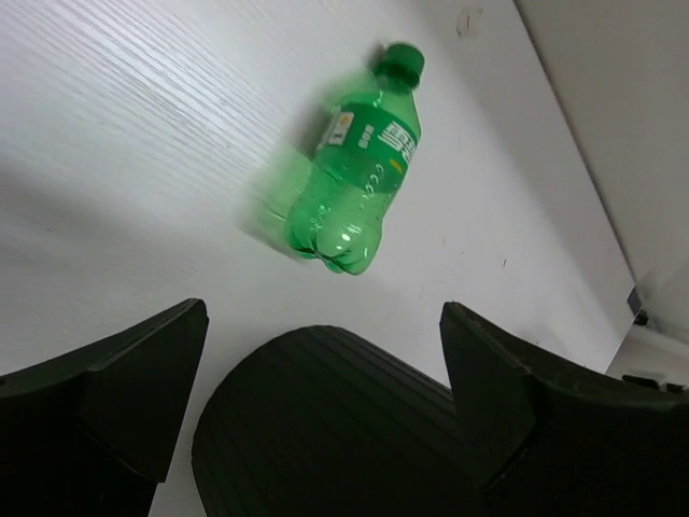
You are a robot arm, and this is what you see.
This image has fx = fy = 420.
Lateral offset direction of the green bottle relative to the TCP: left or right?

right

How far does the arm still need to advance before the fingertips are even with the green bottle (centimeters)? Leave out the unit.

13.4

